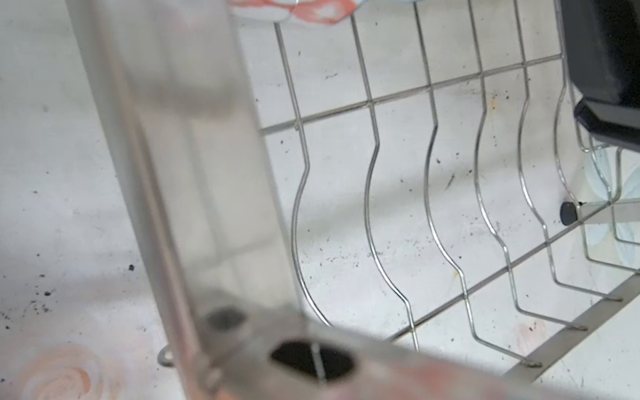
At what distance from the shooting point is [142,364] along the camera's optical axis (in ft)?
0.60

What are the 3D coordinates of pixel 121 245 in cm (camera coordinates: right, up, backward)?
(-7.5, -1.6, -18.1)

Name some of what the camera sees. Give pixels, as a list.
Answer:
- rack (166, 127)

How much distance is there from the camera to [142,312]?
0.604 feet

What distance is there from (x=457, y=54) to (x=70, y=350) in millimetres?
232

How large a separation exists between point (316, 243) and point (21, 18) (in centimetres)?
13.6

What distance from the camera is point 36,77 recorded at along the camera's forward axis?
0.17 meters

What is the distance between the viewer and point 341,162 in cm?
23.1

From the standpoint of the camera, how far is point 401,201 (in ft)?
0.82

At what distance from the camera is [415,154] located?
10.08 inches

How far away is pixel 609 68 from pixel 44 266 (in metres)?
0.18

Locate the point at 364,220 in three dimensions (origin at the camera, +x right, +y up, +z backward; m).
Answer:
(0.021, -0.010, -0.237)

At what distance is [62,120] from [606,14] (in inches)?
6.64

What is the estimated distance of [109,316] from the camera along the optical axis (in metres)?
0.18

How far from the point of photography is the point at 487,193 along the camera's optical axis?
0.943 ft
